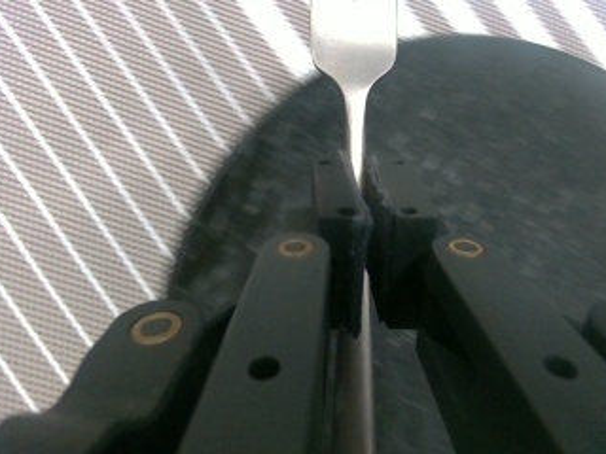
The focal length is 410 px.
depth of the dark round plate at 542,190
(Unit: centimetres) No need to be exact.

14 centimetres

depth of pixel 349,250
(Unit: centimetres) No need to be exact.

9 centimetres

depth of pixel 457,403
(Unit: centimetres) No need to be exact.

7 centimetres

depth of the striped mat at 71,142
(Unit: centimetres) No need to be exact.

15 centimetres

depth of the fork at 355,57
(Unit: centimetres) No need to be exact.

12 centimetres

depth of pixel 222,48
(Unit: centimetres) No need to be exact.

16 centimetres

